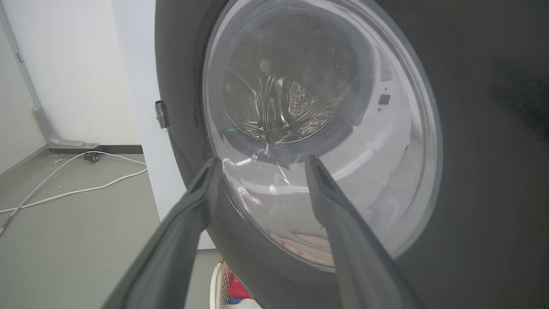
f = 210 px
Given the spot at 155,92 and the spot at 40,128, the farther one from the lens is the spot at 40,128.
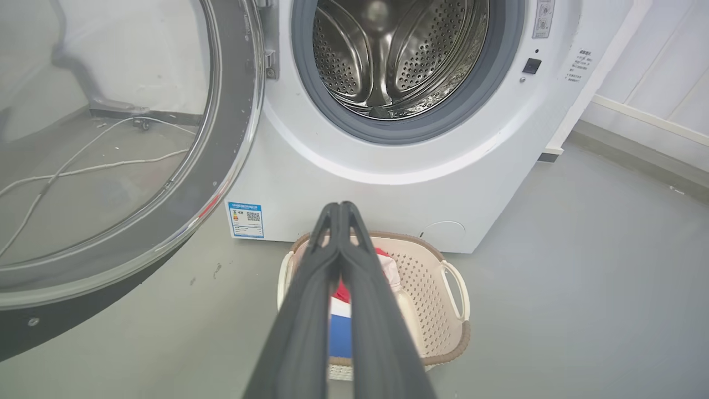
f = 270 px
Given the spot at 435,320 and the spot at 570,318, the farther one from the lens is the spot at 570,318.
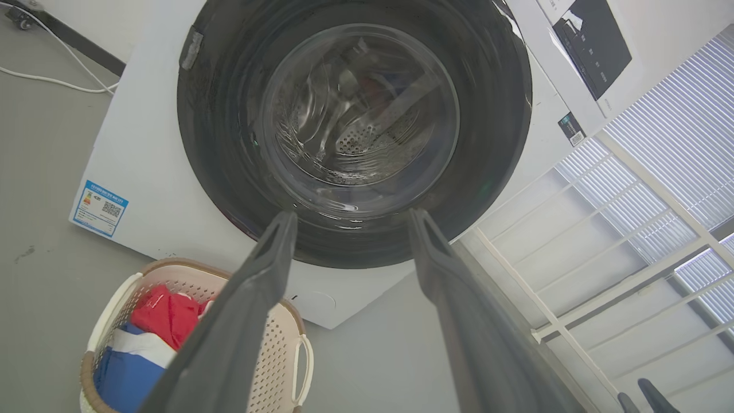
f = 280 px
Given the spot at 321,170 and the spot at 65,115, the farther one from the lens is the spot at 65,115.
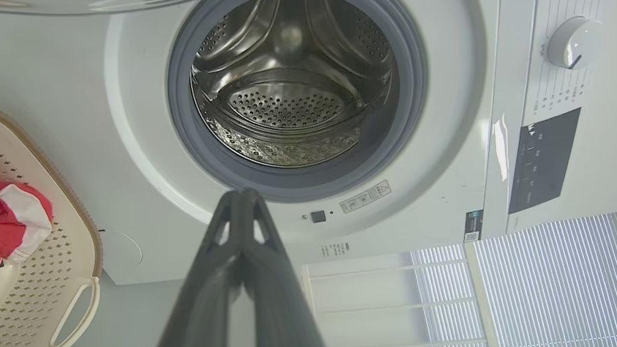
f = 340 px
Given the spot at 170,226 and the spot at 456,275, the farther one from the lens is the spot at 456,275.
